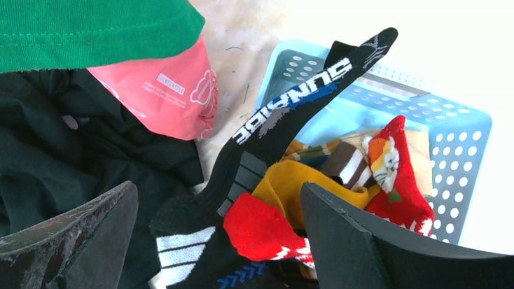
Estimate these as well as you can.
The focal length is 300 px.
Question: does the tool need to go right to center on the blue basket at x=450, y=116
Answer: yes

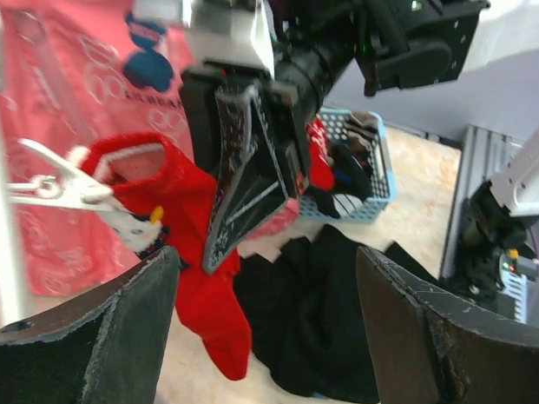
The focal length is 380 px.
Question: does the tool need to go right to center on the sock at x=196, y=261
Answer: no

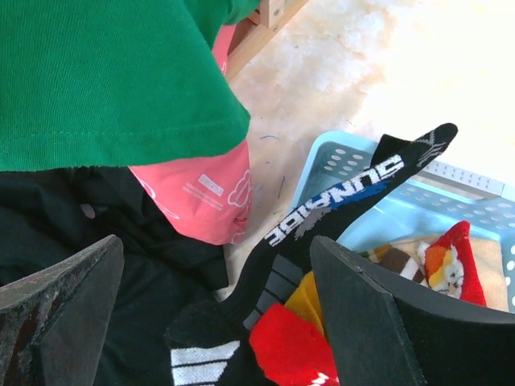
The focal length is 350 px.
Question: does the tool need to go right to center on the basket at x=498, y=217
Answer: yes

